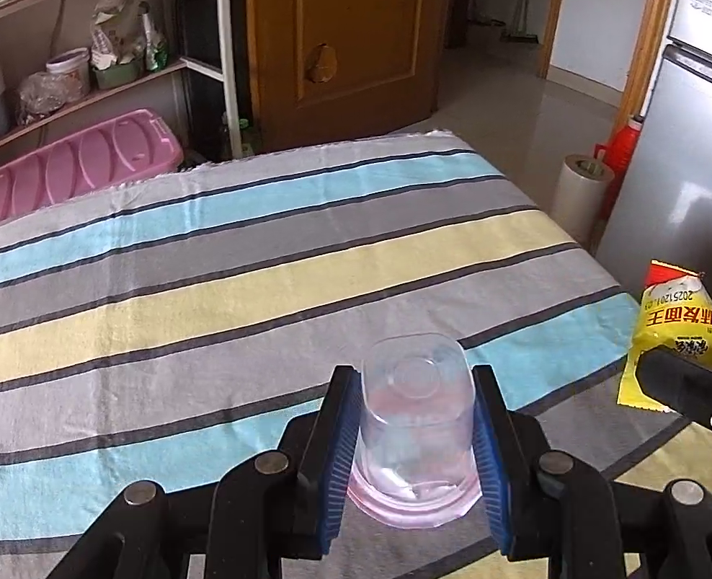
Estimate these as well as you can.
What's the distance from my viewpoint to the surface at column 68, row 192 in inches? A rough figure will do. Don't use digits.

twenty-eight inches

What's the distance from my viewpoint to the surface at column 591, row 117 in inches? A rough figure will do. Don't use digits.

seventy-three inches

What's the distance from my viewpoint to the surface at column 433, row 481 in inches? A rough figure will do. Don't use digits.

four inches

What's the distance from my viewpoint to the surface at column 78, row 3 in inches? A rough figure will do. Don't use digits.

thirty-four inches

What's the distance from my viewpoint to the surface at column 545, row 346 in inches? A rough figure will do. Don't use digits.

nine inches

